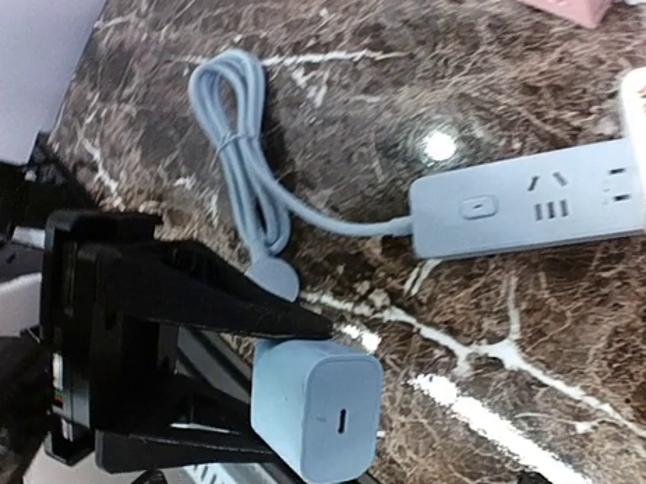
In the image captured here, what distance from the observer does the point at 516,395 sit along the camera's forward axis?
22.9cm

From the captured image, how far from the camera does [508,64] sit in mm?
253

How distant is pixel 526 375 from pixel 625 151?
0.407 feet

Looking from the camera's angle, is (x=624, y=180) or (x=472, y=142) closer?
(x=624, y=180)

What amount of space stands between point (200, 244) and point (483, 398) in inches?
6.59

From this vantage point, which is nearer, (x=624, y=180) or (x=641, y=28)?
(x=624, y=180)

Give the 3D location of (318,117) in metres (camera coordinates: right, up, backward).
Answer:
(-0.003, 0.087, -0.330)

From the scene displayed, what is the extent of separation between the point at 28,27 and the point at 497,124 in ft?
2.194

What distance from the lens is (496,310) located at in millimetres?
243

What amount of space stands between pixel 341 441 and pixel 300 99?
0.266 metres

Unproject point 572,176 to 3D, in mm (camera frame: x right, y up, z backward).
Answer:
(116, 32, -202)

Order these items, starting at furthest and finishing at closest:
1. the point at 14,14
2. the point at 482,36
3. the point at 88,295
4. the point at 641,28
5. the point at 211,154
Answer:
the point at 14,14
the point at 211,154
the point at 482,36
the point at 641,28
the point at 88,295

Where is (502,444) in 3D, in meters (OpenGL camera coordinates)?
(0.097, -0.109, -0.229)

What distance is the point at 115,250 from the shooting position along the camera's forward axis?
0.476ft

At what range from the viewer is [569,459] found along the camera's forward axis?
207mm

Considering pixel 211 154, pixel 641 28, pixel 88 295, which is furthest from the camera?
pixel 211 154

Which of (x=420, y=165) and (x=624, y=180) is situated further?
(x=420, y=165)

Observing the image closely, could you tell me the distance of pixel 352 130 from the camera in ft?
1.025

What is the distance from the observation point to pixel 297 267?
0.325 metres

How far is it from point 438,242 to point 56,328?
0.180 m

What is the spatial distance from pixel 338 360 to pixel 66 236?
0.100 metres

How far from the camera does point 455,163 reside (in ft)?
0.875

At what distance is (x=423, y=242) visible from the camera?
0.243 meters
